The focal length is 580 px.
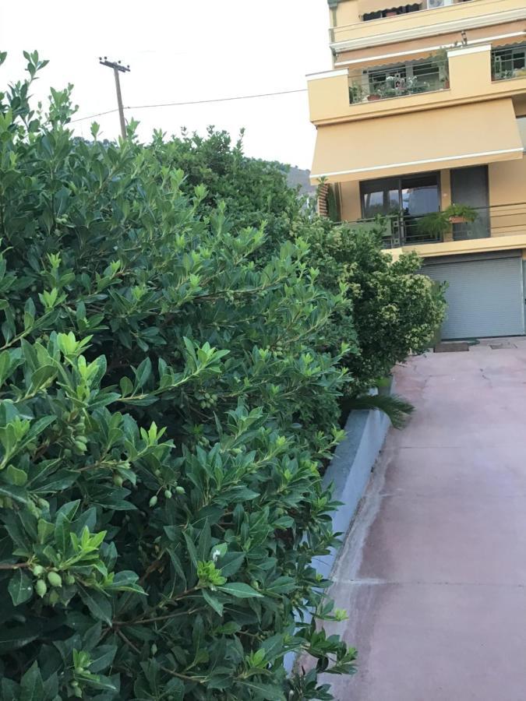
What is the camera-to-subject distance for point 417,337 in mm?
7535

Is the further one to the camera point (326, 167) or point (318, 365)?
point (326, 167)

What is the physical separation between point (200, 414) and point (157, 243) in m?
0.70

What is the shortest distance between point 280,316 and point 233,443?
103cm

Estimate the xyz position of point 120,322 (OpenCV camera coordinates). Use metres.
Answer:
(-0.50, -0.10, 2.04)

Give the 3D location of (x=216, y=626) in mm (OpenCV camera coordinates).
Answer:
(-136, 806, 1685)

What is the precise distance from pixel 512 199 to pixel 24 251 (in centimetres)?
1771

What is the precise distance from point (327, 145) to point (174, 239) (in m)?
15.7

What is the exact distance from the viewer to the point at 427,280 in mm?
8484

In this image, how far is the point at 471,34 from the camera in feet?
57.4

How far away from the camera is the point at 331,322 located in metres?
5.29

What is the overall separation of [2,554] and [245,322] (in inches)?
60.1

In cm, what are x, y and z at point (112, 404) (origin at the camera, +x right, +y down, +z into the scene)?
(-51, 18, 195)

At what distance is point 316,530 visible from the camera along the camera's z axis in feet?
8.51

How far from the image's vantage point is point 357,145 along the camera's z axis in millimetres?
16516

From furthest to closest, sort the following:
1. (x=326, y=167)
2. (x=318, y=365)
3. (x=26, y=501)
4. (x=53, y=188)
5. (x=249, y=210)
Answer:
(x=326, y=167)
(x=249, y=210)
(x=318, y=365)
(x=53, y=188)
(x=26, y=501)

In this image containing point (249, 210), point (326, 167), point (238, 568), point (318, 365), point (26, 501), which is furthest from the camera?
point (326, 167)

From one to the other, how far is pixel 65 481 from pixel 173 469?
1.55 ft

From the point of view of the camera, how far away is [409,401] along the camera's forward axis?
10.3 m

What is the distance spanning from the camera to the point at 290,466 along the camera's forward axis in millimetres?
2061

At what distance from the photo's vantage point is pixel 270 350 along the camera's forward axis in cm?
258

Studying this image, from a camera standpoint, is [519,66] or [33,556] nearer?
[33,556]

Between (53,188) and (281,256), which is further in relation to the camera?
(281,256)
